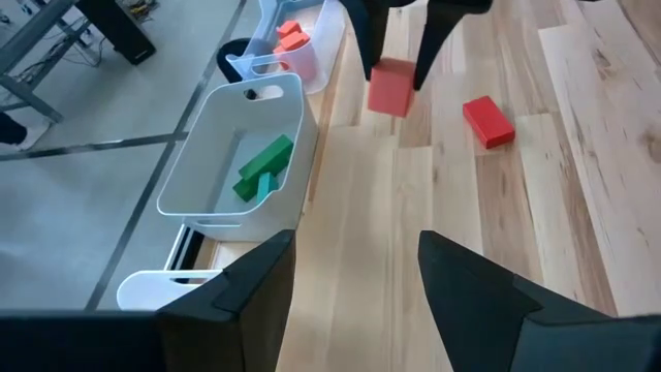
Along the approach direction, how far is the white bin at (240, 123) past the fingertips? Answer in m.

0.388 m

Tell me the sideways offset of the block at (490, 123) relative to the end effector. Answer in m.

right: 0.157 m

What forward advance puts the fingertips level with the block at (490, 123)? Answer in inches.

10.3 in

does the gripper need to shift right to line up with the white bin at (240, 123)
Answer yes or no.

no

